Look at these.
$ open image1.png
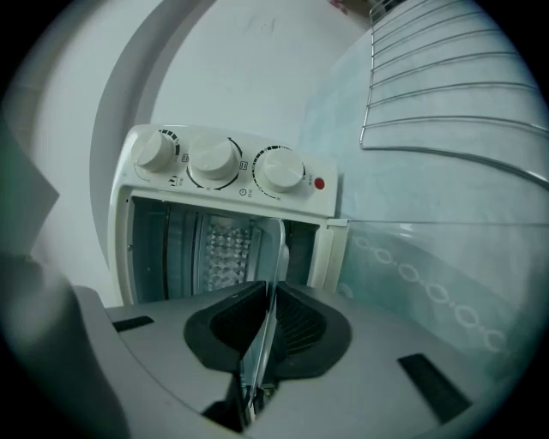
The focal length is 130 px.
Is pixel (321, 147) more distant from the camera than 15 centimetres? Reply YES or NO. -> YES
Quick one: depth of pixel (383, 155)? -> 10.2 centimetres
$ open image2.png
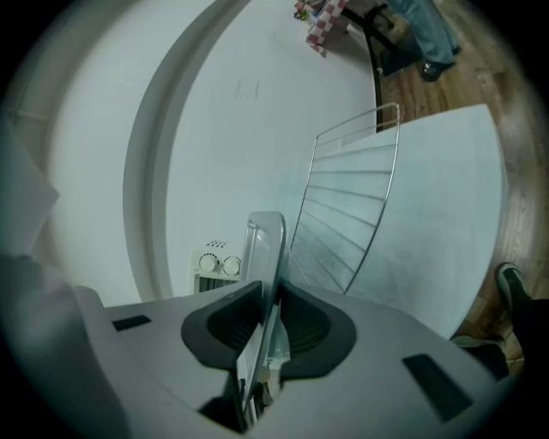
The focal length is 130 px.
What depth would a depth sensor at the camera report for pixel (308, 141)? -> 62.3 centimetres
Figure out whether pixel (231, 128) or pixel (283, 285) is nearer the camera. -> pixel (283, 285)
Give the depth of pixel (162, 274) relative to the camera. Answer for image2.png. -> 62.1 centimetres
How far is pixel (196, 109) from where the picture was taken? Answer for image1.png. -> 34.5 centimetres
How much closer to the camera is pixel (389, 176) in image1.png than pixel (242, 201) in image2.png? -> 54.3 centimetres
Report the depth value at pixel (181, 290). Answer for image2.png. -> 66.7 centimetres
